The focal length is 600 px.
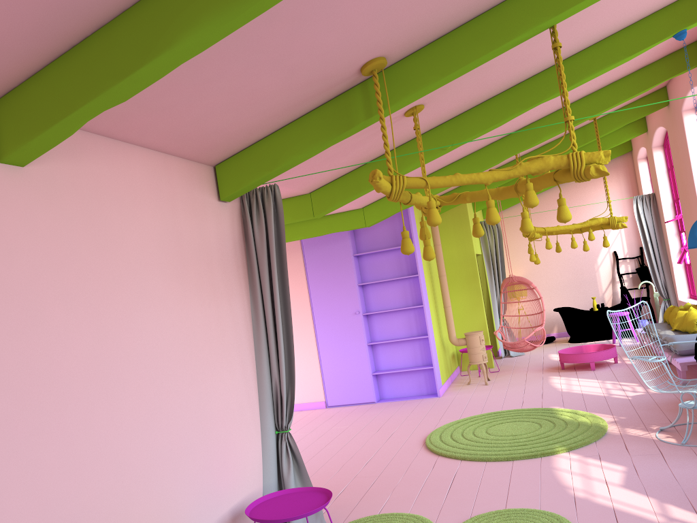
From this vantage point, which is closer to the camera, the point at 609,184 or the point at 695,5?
the point at 695,5

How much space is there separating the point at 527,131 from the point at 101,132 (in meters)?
5.85

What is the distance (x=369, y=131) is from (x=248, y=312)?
1985 millimetres

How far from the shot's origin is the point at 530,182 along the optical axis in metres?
4.15

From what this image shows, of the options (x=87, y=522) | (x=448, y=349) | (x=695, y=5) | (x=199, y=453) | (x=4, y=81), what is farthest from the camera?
(x=448, y=349)

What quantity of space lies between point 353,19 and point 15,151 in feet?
6.32

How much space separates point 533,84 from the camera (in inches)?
233

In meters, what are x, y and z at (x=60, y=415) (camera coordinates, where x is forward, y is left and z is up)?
(2.95, 1.40, -0.72)

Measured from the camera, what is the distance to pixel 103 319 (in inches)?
131

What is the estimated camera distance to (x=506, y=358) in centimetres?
1188

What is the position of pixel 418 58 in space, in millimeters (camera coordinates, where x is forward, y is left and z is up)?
(4228, -489, 1472)

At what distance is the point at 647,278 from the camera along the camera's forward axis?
1287 cm

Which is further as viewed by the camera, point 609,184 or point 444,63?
point 609,184

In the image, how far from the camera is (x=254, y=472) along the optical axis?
15.1 ft

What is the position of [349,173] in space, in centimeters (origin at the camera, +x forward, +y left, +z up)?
(652, -1, 102)

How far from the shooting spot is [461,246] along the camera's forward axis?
1114 centimetres

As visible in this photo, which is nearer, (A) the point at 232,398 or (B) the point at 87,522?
(B) the point at 87,522

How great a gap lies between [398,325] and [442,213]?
2.75 meters

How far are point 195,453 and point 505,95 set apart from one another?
4.40 meters

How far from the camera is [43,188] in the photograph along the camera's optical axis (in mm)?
3072

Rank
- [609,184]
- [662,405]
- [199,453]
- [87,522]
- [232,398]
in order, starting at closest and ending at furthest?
[87,522], [199,453], [232,398], [662,405], [609,184]

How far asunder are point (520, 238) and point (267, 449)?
34.4ft

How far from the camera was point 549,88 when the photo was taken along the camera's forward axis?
588 cm
